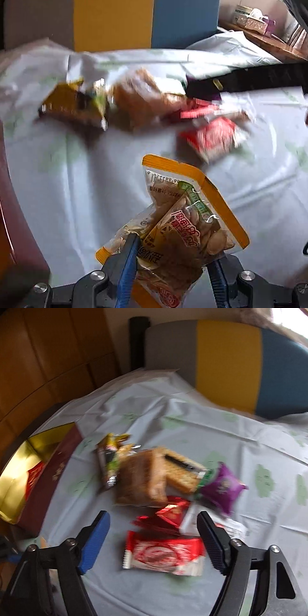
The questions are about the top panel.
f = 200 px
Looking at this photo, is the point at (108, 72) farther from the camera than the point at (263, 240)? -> Yes.
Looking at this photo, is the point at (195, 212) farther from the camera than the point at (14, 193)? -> No.
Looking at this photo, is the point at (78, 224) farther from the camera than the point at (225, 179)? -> No.
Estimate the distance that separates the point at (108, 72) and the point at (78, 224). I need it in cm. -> 27.5 centimeters.
